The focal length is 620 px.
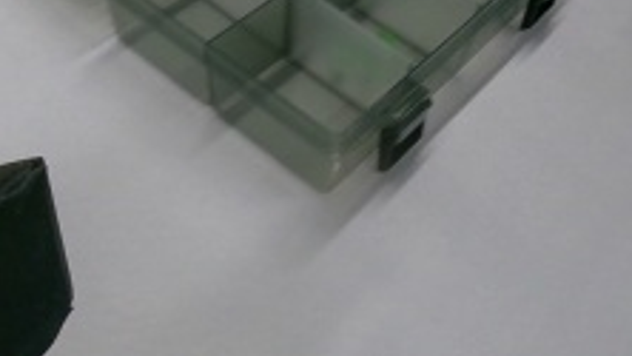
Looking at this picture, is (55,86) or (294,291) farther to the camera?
(55,86)

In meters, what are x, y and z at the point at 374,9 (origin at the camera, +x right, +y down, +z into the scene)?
(0.028, -0.079, 0.303)

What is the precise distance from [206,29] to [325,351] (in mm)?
163

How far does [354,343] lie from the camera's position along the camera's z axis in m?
0.213

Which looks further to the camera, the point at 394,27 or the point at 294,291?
the point at 394,27

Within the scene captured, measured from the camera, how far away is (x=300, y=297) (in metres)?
0.222

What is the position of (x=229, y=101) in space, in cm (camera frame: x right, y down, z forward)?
(-3.5, -3.0, 25.1)

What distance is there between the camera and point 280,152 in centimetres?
25.0

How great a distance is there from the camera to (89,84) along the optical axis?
0.890 ft

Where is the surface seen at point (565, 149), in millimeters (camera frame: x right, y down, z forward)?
(111, -12, 274)

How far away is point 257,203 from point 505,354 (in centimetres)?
10.9

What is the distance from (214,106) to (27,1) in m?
0.111

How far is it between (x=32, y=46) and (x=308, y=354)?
0.609ft

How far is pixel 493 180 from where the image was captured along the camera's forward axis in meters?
0.261

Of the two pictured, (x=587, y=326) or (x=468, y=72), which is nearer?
(x=587, y=326)

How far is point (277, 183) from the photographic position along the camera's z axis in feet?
0.821

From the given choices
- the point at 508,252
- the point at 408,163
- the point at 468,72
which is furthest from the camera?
the point at 468,72

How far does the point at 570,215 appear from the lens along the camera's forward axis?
254 millimetres

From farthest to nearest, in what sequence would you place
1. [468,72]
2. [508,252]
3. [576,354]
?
1. [468,72]
2. [508,252]
3. [576,354]

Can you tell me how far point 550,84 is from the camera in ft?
0.973

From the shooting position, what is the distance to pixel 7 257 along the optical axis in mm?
77

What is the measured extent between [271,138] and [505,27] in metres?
0.145

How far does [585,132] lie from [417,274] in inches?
4.46
